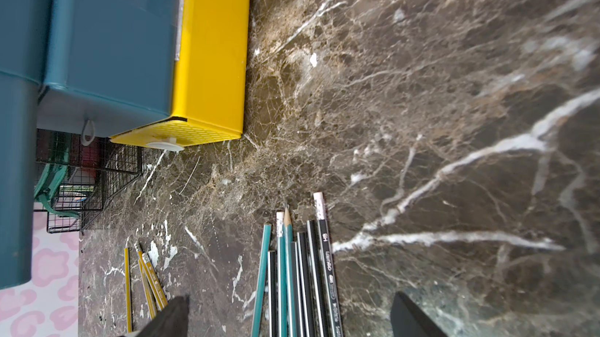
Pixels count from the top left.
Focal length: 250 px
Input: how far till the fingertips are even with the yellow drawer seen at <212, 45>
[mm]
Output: Around 183mm
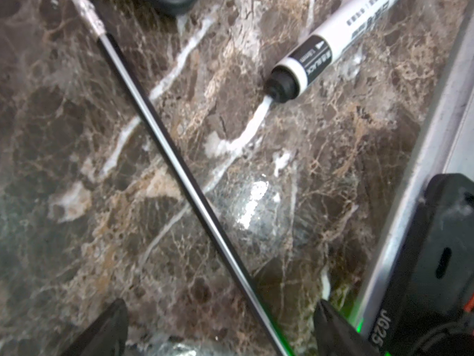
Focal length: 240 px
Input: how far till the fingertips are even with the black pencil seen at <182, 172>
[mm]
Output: Around 29mm
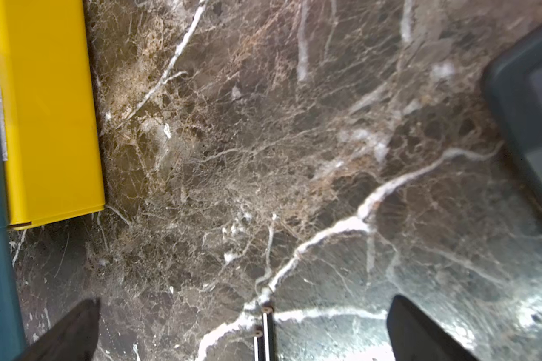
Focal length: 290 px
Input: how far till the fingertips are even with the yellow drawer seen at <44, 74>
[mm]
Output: Around 168mm
